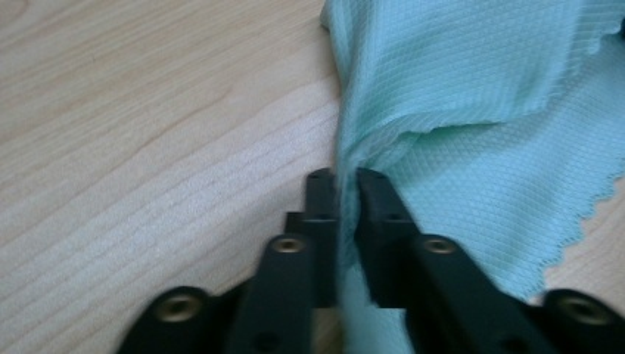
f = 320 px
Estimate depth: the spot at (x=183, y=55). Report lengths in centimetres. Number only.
14.4
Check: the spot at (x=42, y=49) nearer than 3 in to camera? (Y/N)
N.
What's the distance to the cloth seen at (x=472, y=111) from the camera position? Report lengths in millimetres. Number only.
127
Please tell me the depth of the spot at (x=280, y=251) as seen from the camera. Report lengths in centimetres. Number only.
6.9
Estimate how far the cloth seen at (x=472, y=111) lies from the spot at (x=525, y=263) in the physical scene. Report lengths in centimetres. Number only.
5.9
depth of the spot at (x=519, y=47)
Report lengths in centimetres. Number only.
13.5
